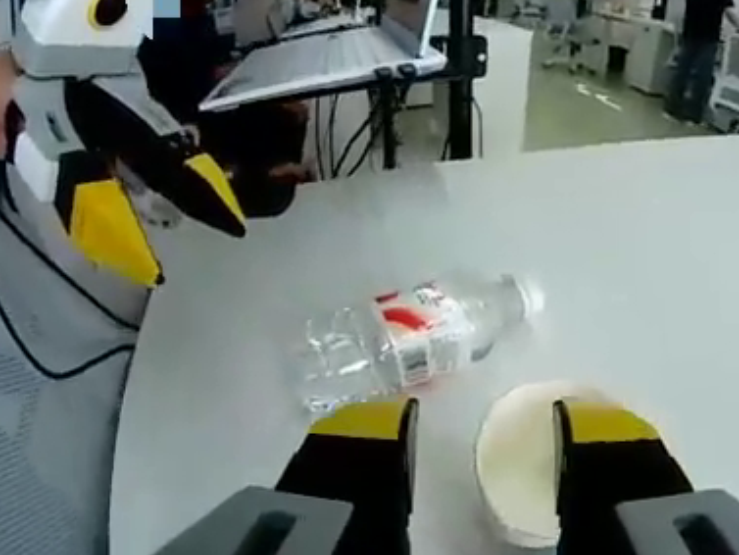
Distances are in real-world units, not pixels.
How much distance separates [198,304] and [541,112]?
2940mm

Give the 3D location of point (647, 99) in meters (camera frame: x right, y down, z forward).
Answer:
(2.459, -1.600, 2.856)

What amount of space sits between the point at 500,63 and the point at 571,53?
293.6cm

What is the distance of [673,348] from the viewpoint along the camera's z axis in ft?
0.811

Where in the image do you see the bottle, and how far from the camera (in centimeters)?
[402,324], 24.3 centimeters

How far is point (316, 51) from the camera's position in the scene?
50.5cm

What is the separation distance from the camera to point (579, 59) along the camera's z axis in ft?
11.799

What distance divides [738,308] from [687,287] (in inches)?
2.16

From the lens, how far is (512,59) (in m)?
1.604

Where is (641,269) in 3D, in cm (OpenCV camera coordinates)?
(24.4, -0.1, 31.7)

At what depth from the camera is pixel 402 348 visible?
0.782 ft

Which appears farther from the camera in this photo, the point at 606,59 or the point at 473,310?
the point at 606,59

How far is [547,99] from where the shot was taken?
2.877 m

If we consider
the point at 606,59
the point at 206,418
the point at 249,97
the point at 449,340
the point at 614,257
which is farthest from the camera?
the point at 606,59

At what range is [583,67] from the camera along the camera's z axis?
3592 mm

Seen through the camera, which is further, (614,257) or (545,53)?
(545,53)

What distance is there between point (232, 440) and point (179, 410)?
53mm

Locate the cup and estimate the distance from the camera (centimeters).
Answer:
(524,461), 14.1 centimeters

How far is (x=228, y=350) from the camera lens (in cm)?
31.7
